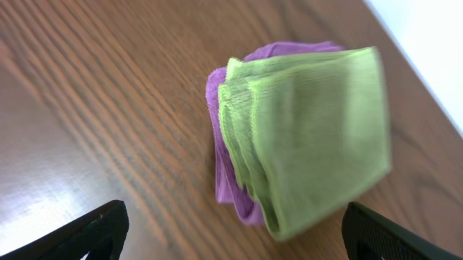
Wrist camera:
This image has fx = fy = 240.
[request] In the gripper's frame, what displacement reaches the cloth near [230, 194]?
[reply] left: 0.2cm, down: 6.6cm, forward: 8.7cm
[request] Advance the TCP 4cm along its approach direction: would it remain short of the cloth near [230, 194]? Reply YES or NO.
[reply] YES
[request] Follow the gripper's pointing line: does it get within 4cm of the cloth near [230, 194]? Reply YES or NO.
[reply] NO
